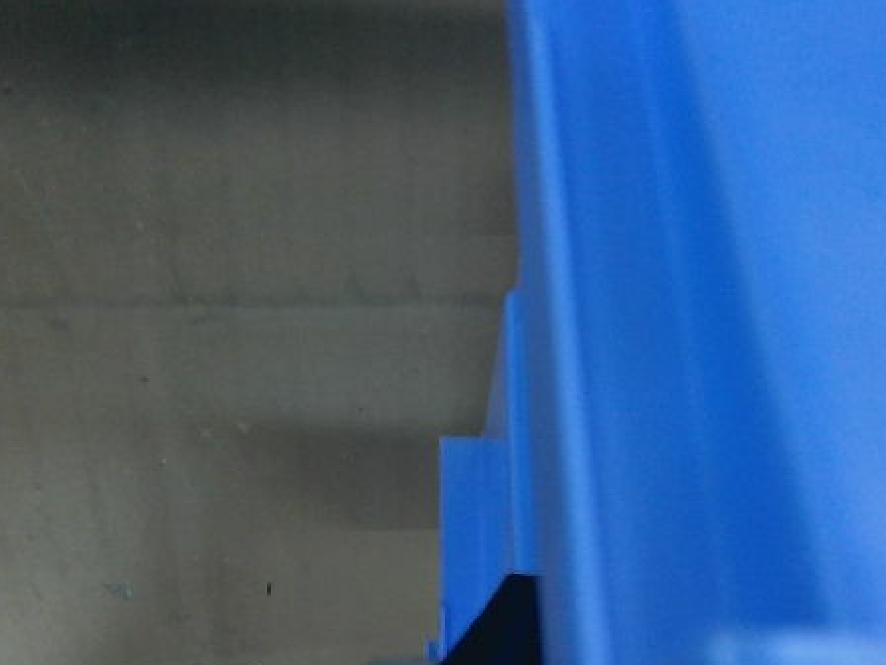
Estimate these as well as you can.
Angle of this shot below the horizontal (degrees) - 63 deg
